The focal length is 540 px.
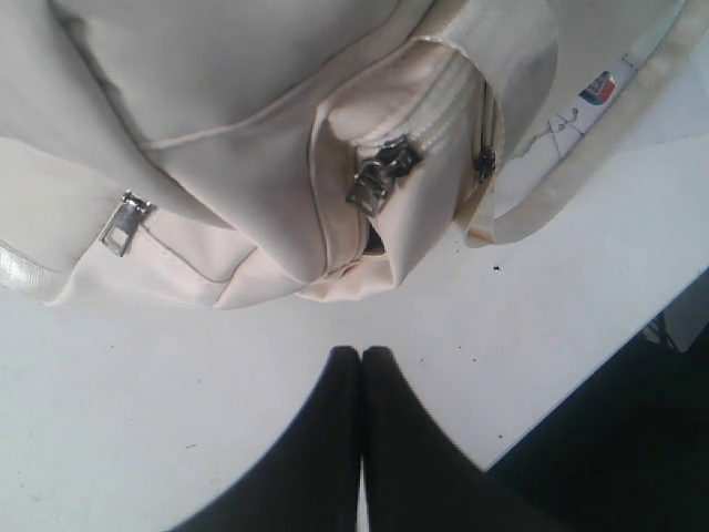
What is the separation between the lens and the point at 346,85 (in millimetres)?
119

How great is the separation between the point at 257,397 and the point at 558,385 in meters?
0.157

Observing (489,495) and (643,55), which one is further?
(643,55)

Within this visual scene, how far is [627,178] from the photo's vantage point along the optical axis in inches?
12.88

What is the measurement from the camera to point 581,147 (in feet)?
1.049

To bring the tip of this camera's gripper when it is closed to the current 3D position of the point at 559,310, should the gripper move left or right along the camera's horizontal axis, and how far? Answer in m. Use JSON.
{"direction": "right", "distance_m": 0.112}

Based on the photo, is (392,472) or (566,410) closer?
(392,472)

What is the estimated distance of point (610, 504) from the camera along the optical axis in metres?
0.289

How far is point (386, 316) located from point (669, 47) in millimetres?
243

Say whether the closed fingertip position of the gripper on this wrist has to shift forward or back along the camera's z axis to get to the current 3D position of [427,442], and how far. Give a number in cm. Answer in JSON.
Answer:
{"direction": "back", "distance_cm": 4.0}

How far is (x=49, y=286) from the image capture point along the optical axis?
0.848ft

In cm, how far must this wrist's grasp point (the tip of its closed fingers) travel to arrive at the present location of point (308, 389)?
15.8

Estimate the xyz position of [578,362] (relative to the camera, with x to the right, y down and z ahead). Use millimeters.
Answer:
(121, 65, 294)

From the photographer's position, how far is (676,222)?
12.80 inches

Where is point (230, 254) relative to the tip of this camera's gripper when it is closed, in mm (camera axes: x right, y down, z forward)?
(-51, -27, 101)

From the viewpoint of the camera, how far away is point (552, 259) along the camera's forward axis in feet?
1.006

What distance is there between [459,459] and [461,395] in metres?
0.214

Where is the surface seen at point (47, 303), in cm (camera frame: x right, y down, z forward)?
(-14.4, 2.9, 26.0)

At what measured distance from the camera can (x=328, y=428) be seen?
0.271ft

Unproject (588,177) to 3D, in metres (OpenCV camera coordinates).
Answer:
(0.137, -0.037, 0.319)

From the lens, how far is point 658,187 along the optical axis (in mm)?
329

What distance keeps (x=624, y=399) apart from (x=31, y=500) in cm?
29.9

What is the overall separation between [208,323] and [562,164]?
215 millimetres

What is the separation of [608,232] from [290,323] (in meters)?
0.189

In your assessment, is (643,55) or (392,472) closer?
(392,472)
